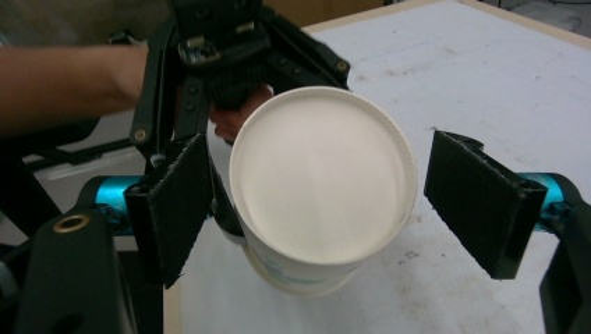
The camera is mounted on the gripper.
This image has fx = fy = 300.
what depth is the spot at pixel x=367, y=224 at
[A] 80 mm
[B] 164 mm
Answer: [A]
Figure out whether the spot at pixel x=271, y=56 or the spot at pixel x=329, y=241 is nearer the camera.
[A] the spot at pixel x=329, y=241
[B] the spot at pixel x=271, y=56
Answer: [A]
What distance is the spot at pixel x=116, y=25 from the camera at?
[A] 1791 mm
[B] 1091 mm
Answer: [A]
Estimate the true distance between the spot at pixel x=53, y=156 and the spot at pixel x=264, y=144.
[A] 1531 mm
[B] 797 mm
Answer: [A]
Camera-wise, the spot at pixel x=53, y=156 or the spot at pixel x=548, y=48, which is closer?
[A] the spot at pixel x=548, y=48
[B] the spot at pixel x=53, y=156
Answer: [A]
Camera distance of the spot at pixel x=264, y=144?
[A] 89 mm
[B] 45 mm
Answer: [A]
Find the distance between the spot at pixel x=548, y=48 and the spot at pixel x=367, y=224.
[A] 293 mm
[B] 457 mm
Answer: [B]
